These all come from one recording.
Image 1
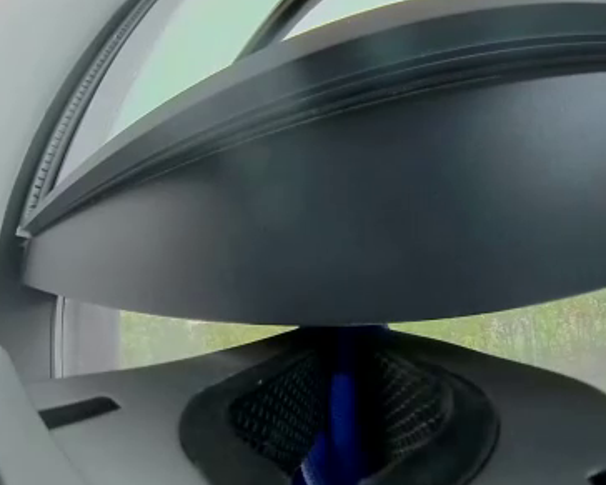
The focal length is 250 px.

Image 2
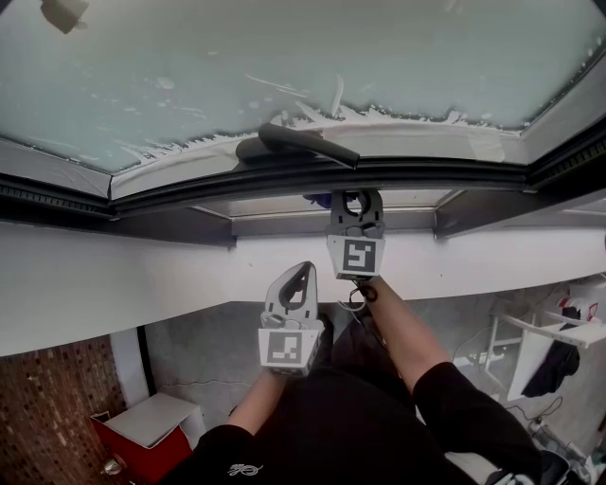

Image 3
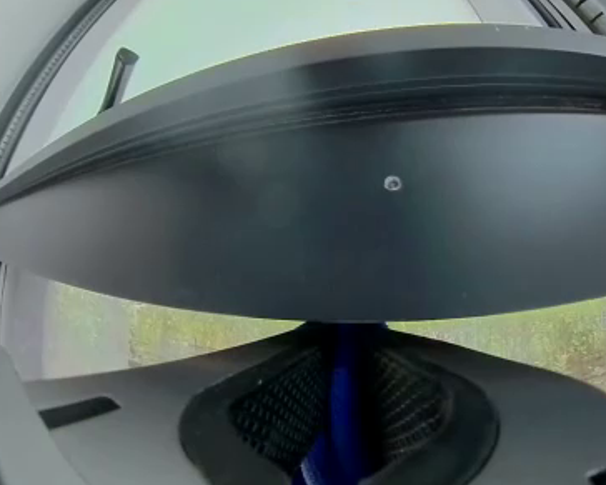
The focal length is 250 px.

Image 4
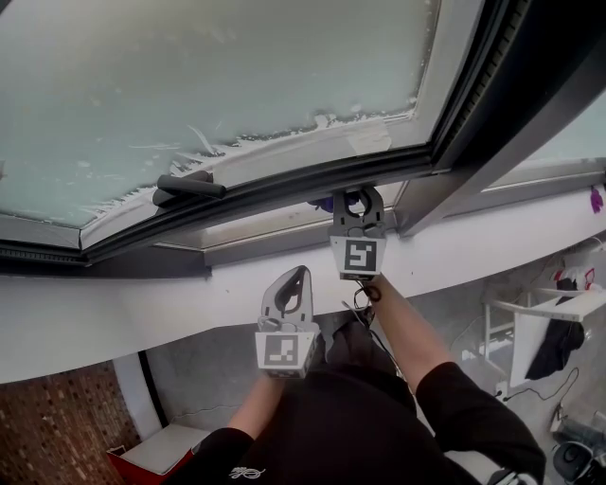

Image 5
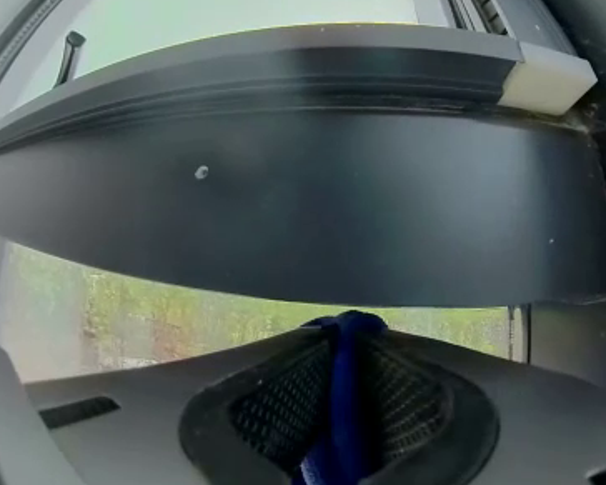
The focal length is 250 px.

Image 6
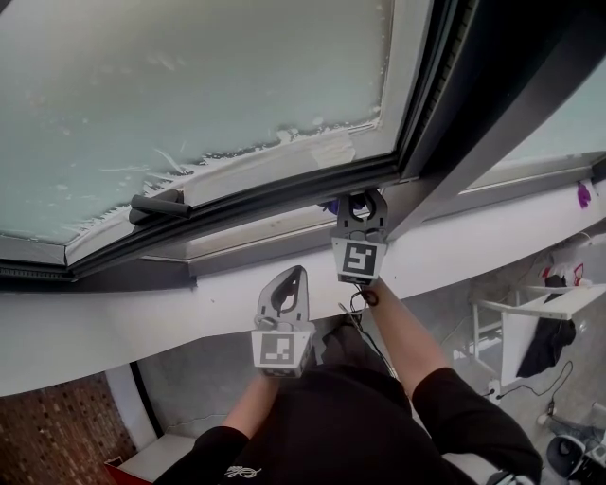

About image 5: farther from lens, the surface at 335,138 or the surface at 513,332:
the surface at 513,332
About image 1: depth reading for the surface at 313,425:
0.098 m
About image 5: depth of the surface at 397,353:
0.082 m
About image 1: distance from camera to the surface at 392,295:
0.078 m
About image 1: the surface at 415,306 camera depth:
0.075 m
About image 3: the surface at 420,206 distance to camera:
0.075 m
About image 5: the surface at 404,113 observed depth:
0.072 m
